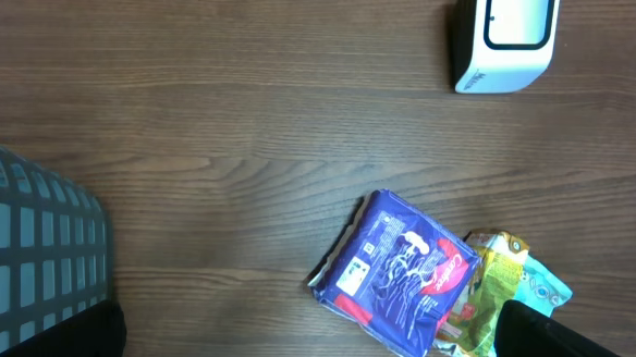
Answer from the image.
[INFO] closer_to_gripper the grey basket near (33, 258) or the purple packet: The grey basket
